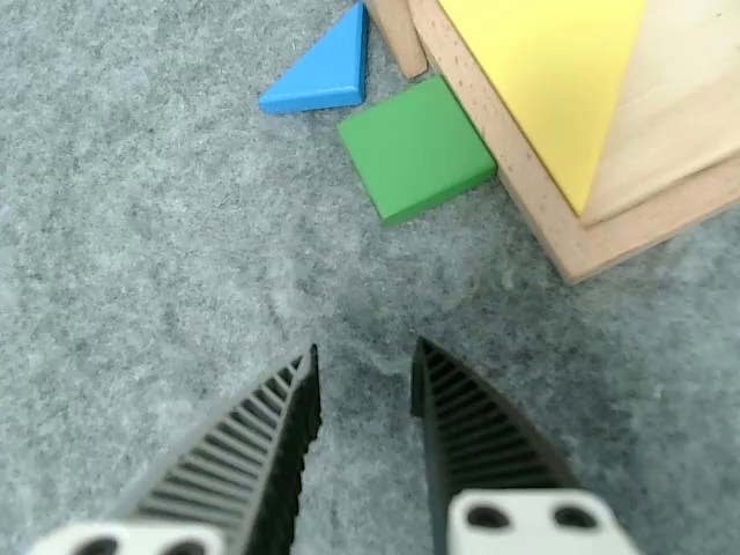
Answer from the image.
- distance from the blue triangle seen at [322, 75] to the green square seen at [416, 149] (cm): 3.9
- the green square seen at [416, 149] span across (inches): 1.4
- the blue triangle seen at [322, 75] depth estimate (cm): 16.2
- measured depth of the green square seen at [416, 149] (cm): 15.1
